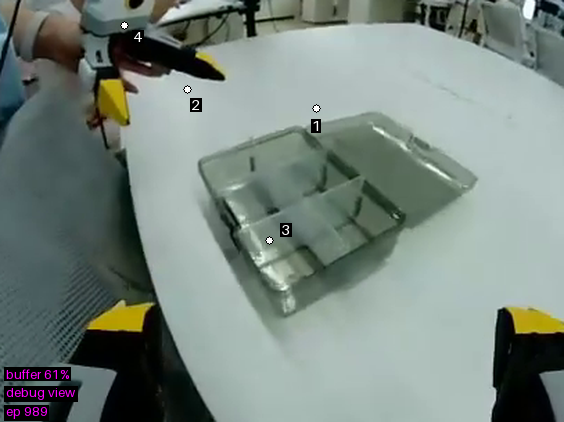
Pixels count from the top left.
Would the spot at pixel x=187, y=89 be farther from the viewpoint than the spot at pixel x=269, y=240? yes
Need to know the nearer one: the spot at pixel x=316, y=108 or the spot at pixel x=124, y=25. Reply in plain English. Looking at the spot at pixel x=316, y=108 and the spot at pixel x=124, y=25, what sits nearer the lens is the spot at pixel x=124, y=25.
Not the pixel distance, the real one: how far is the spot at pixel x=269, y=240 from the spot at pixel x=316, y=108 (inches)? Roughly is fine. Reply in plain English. In the real scene, the spot at pixel x=269, y=240 and the spot at pixel x=316, y=108 are separated by 11 inches, point to point.
